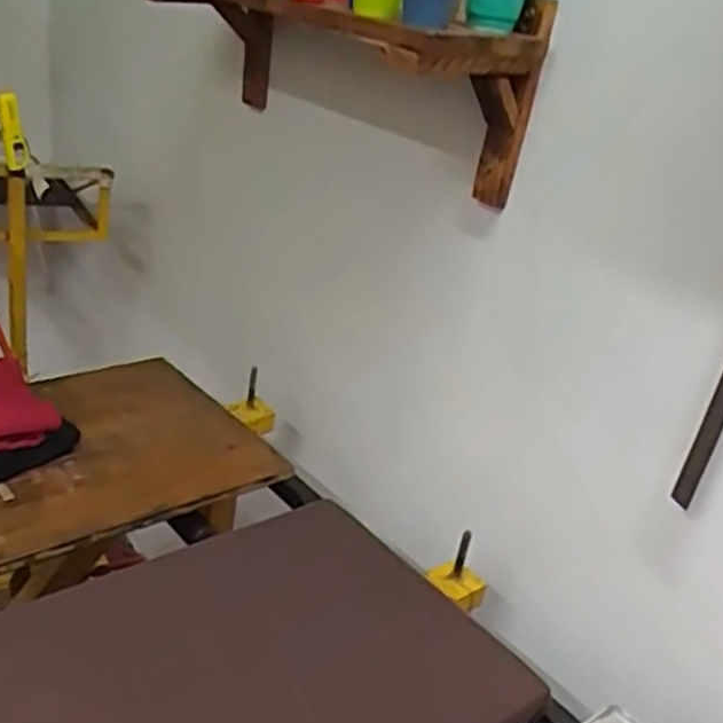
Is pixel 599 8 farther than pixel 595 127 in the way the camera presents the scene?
No

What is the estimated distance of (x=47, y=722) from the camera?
80.8 centimetres

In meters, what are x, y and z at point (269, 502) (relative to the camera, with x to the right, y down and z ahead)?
(-0.140, 0.215, 1.256)

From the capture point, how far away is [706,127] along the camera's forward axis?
1.322 m

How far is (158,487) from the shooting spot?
1.158 metres

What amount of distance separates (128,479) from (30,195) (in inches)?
37.39

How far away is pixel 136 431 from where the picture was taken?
50.25 inches

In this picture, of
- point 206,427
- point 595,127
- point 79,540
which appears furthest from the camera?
point 206,427

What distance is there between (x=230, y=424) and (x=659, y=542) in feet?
2.209

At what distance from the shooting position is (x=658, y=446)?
1.532m

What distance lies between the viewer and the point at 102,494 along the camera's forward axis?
3.631ft

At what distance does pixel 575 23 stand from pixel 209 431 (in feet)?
2.543

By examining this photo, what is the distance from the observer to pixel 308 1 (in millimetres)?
1090

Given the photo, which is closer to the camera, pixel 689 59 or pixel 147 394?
pixel 689 59

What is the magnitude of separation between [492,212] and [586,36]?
9.85 inches

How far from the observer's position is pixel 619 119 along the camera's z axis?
121.6cm

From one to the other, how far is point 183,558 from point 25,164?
46.36 inches

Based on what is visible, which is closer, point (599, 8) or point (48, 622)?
point (48, 622)

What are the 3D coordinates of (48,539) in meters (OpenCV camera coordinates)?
(-0.385, 0.219, 1.008)

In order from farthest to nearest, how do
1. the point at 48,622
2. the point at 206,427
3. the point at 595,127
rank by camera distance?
the point at 206,427
the point at 595,127
the point at 48,622

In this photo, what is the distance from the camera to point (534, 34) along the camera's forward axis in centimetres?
101.9

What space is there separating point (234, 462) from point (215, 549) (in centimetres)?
25.6

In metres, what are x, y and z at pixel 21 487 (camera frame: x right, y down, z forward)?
(-0.451, 0.167, 1.085)
